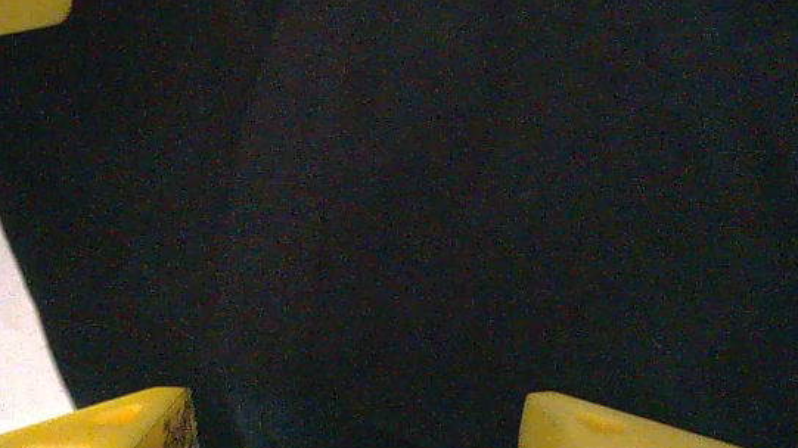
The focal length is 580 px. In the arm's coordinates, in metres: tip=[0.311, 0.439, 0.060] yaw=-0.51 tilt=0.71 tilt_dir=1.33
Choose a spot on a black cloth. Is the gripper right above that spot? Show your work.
Black cloth: pixel (393, 145)
Spot straight below the gripper: (395, 395)
Offset right in the image ≈ 0.000 m
Offset up in the image ≈ 0.059 m
Image right, in the arm's axes = (cos(yaw), sin(yaw)) = (cos(-0.51), sin(-0.51)) = (0.873, -0.488)
Image up, in the arm's axes = (-sin(yaw), cos(yaw)) = (0.488, 0.873)
Move = offset right × image right + offset up × image up = 0.000 × (0.873, -0.488) + 0.059 × (0.488, 0.873) = (0.029, 0.052) m
Goal = tip + move = (0.311, 0.439) + (0.029, 0.052) = (0.340, 0.491) m
Distance to move = √(0.029² + 0.052²) = 0.060 m
Lined up (within 0.02 m)? 0.060 ≥ 0.02, so no
